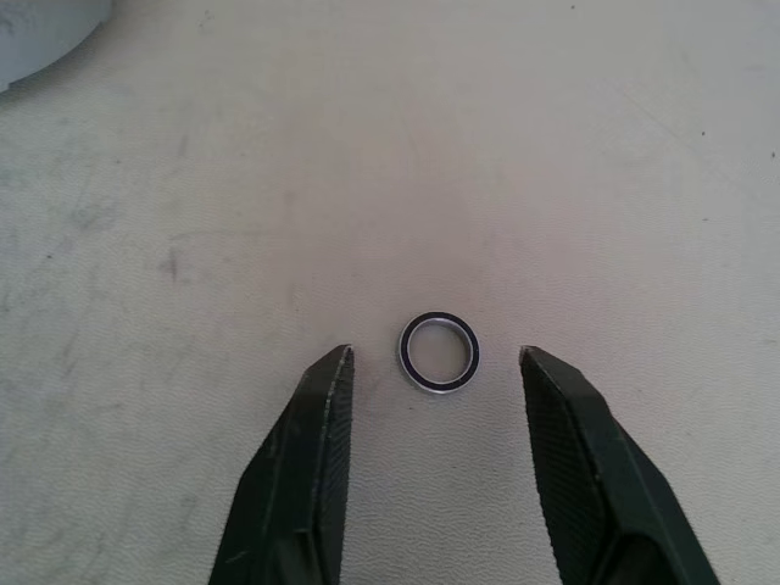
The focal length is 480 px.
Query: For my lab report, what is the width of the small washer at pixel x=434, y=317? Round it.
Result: approx. 2 cm
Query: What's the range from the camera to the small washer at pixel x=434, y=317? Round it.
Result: approx. 11 cm
